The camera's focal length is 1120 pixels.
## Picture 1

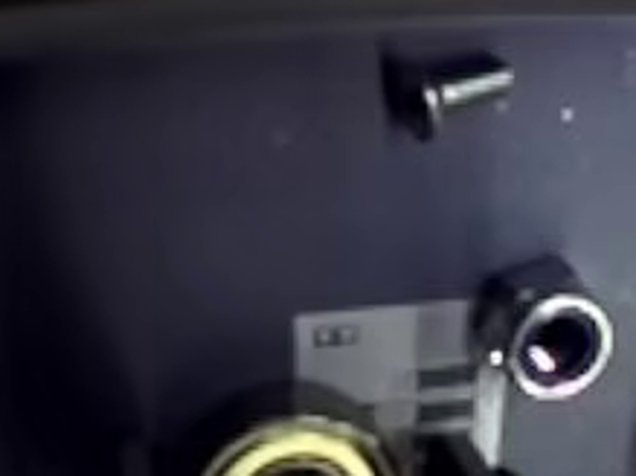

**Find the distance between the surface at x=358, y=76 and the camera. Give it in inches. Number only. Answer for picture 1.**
6.3

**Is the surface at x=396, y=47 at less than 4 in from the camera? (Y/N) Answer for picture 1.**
N.

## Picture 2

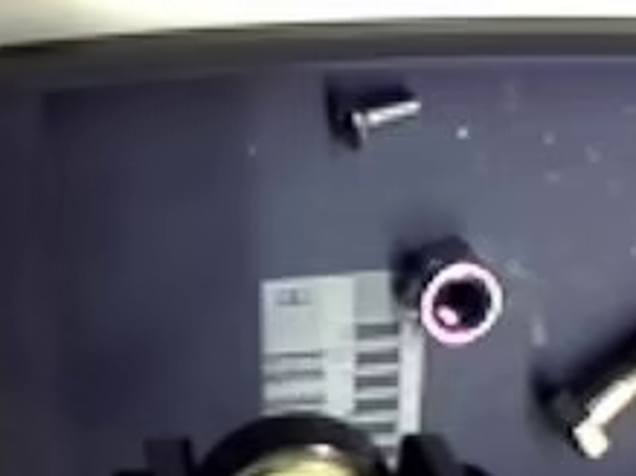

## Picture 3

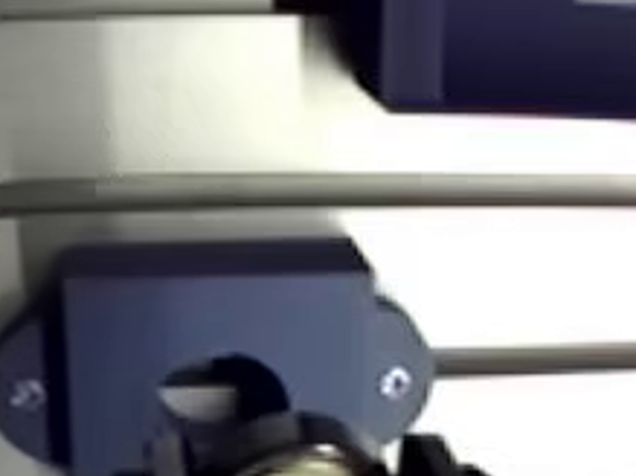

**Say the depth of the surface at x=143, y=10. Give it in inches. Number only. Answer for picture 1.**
5.6

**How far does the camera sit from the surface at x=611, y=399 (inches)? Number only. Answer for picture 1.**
7.5

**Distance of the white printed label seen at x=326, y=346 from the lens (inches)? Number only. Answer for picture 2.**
9.5

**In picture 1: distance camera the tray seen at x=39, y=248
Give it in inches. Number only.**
6.3

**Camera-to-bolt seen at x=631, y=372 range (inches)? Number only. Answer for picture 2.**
9.8

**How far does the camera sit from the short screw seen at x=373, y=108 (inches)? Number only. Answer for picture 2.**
8.6

